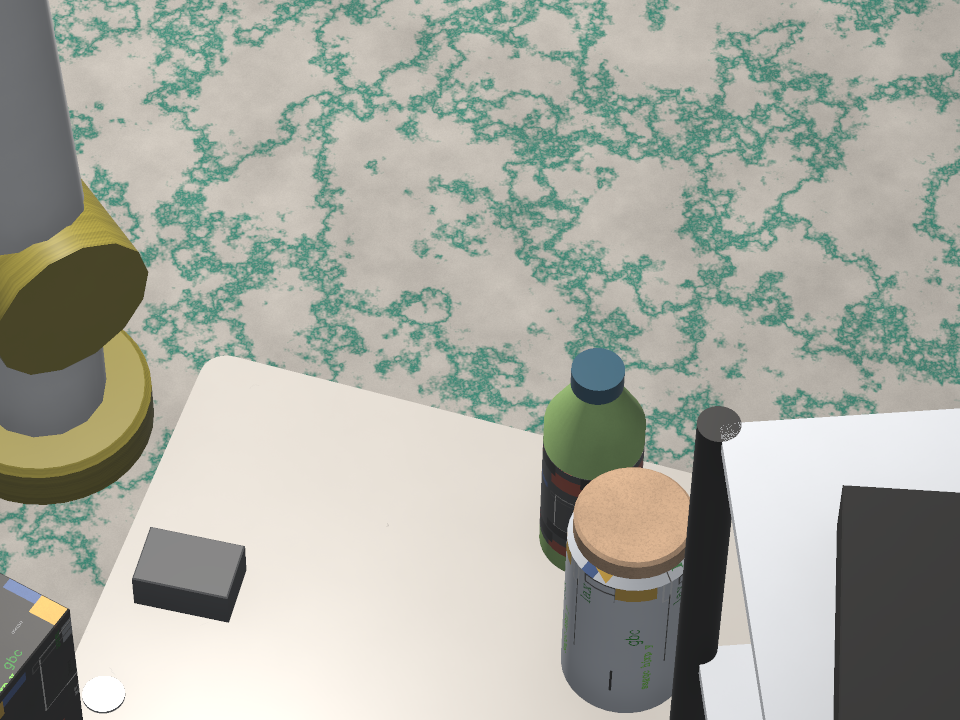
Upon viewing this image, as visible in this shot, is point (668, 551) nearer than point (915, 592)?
No

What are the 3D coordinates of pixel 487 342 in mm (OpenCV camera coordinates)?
(5, -11, 2469)

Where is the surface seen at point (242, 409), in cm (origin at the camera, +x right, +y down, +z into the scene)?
(-14.2, 3.0, 243.2)

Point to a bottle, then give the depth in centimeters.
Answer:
[585,441], 226.7 centimeters

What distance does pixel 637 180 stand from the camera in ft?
8.362

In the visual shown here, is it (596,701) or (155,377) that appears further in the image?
(155,377)

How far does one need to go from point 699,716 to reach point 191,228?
561 millimetres

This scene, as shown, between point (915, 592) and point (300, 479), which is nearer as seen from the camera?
point (915, 592)

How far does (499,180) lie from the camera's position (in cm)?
254.7

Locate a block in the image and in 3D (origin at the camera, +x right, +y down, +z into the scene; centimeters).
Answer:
(189,574), at (-16.7, 12.3, 232.7)

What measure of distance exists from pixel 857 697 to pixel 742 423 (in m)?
0.185

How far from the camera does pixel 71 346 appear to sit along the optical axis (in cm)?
229.5

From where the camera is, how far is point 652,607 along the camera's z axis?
2.216 m

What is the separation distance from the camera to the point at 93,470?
2.374 m

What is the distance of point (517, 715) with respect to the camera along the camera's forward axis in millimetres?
2303

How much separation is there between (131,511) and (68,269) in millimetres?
203

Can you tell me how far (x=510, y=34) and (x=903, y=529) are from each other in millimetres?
834

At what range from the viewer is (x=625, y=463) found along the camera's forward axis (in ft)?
7.486

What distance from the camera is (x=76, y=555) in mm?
2369
